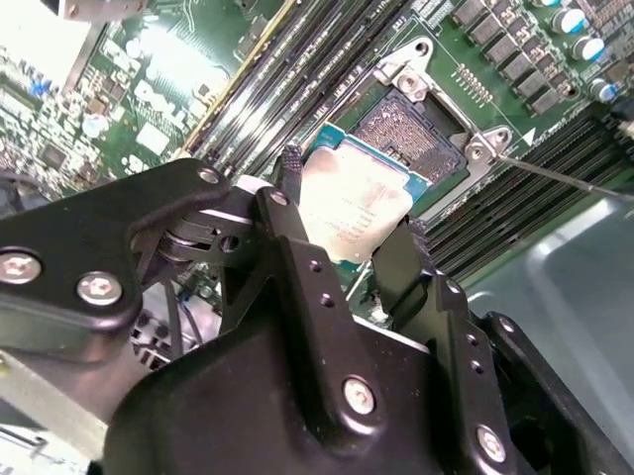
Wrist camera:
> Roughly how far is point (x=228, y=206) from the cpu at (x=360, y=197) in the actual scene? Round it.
6 centimetres.
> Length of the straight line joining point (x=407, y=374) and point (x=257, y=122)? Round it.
14 centimetres.
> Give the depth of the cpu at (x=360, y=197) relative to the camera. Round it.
14 centimetres.
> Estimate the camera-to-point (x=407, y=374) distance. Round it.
8 centimetres.
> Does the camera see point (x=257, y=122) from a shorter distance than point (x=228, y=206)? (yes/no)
No.
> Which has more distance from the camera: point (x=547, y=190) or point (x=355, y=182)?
Point (x=547, y=190).
